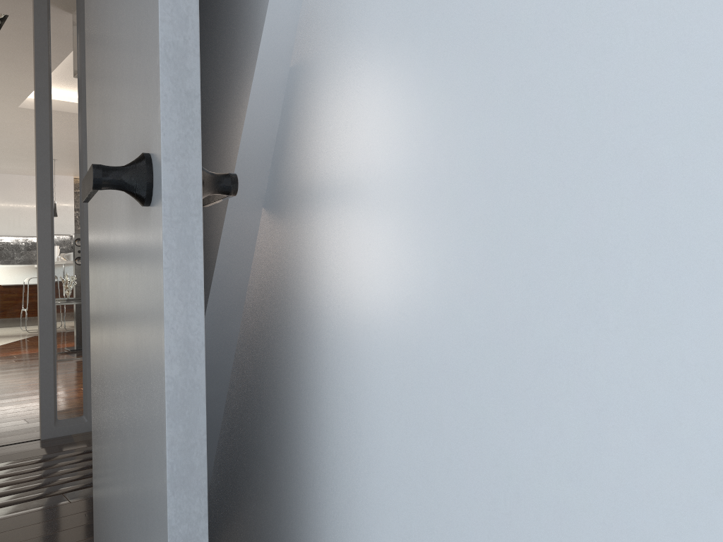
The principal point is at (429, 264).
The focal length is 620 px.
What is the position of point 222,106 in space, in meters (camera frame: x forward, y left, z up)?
(0.90, 0.30, 0.23)

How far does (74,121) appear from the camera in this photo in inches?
132

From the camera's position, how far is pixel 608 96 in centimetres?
37

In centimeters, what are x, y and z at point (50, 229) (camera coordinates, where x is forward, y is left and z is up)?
(325, 198, 19)

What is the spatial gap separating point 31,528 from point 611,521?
93.2 inches

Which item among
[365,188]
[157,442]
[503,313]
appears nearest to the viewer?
[503,313]

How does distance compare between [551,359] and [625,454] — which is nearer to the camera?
[625,454]

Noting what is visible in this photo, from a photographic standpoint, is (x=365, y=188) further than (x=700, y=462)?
Yes

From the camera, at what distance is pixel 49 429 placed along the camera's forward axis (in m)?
3.23

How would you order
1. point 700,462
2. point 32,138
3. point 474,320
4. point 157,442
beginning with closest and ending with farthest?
1. point 700,462
2. point 474,320
3. point 157,442
4. point 32,138

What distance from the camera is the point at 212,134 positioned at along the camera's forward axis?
37.1 inches

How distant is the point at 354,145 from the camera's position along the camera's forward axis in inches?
25.9

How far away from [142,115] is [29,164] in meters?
10.4

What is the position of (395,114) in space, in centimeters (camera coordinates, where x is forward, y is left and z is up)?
(58, 3, 14)

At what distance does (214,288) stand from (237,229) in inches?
4.3

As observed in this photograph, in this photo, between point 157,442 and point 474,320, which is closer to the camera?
point 474,320

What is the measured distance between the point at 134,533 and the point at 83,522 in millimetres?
1598

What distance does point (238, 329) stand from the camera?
1044 millimetres

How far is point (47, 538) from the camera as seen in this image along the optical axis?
2.01 m

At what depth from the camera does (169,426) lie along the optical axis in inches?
25.1

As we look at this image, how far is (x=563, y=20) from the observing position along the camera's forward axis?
1.30 feet

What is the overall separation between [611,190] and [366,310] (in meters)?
0.34

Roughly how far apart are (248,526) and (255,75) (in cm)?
71
